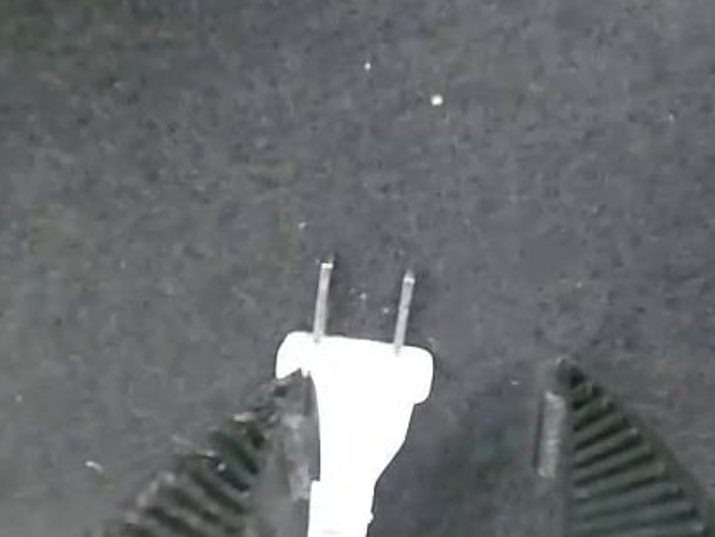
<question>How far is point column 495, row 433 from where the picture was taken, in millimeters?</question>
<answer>Its depth is about 137 mm.</answer>
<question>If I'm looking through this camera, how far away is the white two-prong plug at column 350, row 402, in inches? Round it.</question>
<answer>It's roughly 5 in from the lens.</answer>
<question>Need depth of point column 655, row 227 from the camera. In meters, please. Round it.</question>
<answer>About 0.12 m from the camera.</answer>
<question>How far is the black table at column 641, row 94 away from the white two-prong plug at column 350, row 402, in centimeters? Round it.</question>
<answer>Looks like 6 cm.</answer>
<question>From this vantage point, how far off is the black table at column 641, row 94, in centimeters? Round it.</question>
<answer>About 11 cm from the camera.</answer>
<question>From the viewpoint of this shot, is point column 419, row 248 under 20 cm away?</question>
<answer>Yes.</answer>
